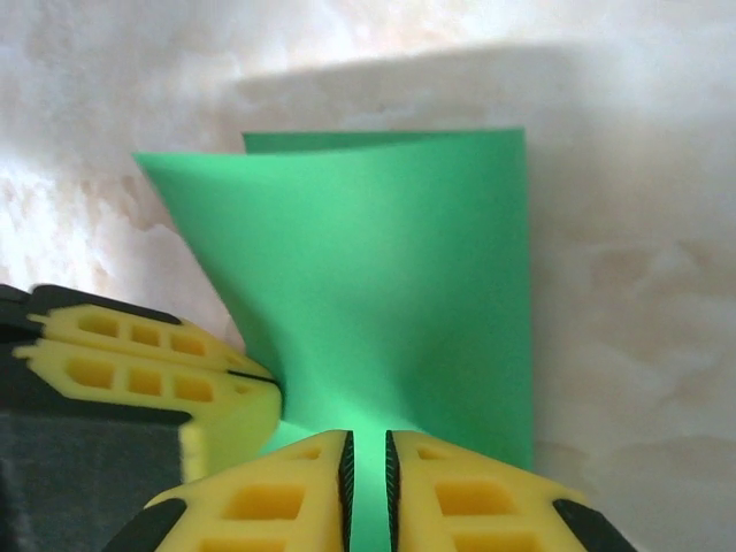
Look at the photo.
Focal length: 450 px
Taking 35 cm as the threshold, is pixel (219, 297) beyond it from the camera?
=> No.
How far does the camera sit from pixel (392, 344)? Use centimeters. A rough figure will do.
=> About 11 cm.
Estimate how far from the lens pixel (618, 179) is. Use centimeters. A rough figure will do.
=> About 8 cm.
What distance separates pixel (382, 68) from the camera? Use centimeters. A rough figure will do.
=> About 10 cm.
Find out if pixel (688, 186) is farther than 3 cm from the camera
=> Yes.
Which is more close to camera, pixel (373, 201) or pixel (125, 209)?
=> Pixel (373, 201).
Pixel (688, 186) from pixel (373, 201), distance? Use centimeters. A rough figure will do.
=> About 6 cm.
